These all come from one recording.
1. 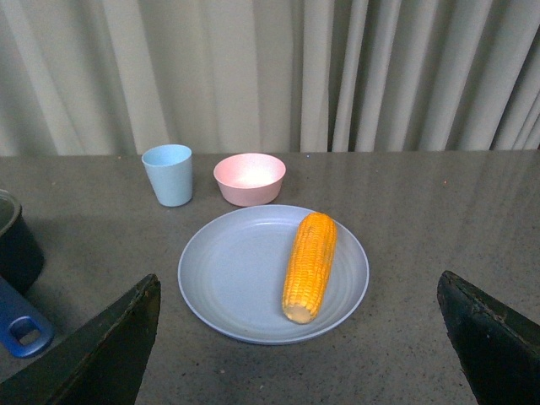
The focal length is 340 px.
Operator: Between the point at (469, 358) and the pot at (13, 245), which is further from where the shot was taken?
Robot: pot at (13, 245)
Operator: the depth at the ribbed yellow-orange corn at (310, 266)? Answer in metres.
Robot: 0.366
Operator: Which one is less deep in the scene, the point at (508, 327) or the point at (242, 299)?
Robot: point at (508, 327)
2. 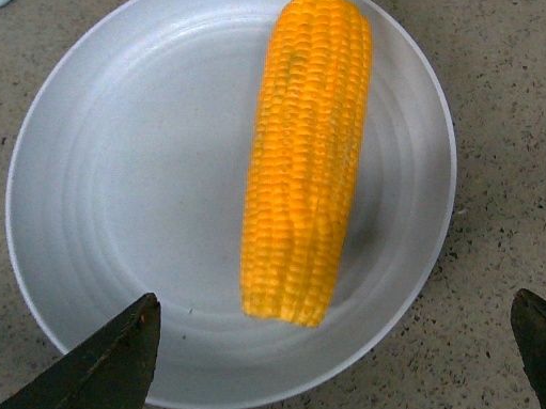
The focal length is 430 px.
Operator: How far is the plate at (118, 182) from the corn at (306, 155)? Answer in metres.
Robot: 0.120
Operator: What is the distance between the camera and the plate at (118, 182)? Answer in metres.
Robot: 0.241
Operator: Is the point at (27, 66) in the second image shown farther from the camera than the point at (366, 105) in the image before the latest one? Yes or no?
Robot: no
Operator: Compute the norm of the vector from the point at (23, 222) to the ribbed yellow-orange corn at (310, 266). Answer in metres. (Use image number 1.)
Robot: 0.349
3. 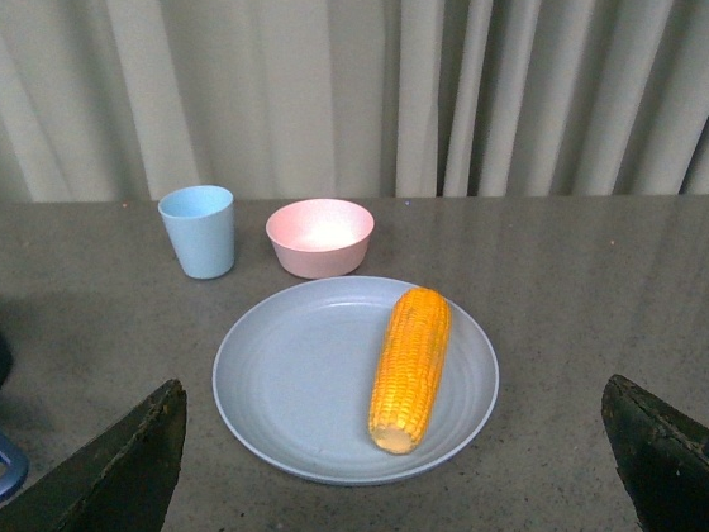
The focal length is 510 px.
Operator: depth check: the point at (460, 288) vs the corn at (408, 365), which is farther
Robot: point at (460, 288)
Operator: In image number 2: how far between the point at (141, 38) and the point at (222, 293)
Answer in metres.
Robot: 0.153
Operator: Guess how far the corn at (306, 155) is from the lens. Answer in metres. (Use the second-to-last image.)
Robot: 0.174
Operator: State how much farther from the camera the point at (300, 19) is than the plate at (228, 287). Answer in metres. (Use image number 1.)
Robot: 0.196
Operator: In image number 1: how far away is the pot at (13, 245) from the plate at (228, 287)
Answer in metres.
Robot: 0.250
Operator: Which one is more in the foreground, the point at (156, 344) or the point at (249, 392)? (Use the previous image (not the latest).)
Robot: point at (156, 344)
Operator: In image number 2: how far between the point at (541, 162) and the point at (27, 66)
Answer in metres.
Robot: 0.314
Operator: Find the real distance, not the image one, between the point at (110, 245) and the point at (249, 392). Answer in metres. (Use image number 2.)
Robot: 0.109
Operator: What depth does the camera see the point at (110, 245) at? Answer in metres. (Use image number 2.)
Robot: 0.232
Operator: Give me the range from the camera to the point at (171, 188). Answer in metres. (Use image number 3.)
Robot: 0.711
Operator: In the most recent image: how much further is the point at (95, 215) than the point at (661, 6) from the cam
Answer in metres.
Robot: 0.097
